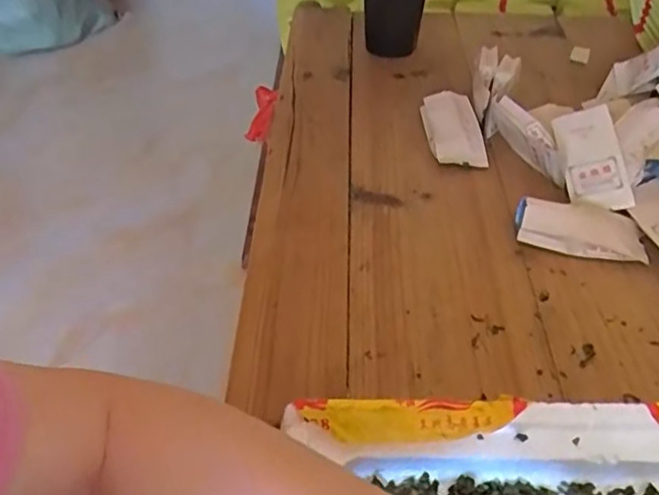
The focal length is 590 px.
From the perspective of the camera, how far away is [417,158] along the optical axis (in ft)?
2.025

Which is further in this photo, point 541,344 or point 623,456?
point 541,344

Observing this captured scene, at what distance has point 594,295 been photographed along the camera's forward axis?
0.482 metres

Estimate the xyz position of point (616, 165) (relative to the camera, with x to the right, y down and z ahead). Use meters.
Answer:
(0.268, -0.076, 0.550)

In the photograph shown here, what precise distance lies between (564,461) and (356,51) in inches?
23.84

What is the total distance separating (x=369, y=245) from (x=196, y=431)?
10.60 inches

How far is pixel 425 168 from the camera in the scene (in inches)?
23.74

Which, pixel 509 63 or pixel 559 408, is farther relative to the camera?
pixel 509 63

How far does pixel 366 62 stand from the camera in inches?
30.80

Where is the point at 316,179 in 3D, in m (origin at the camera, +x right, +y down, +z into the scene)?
(-0.013, -0.068, 0.593)

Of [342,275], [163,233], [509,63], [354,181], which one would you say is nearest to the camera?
[342,275]

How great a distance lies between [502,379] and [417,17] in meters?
0.539

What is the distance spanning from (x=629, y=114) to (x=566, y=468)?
0.391m

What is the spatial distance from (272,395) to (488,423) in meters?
0.157

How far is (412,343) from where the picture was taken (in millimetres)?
446

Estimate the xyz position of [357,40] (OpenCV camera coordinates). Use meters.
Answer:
(0.039, -0.285, 0.810)

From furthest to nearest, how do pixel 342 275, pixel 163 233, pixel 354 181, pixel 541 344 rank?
pixel 163 233 > pixel 354 181 > pixel 342 275 > pixel 541 344

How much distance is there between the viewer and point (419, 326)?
457 mm

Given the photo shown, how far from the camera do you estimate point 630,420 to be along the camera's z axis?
341 millimetres

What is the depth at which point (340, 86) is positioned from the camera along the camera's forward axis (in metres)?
0.728

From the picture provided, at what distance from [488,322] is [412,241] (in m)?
0.103

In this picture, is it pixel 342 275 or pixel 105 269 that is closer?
pixel 342 275

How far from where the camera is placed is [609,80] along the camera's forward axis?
70.6 centimetres
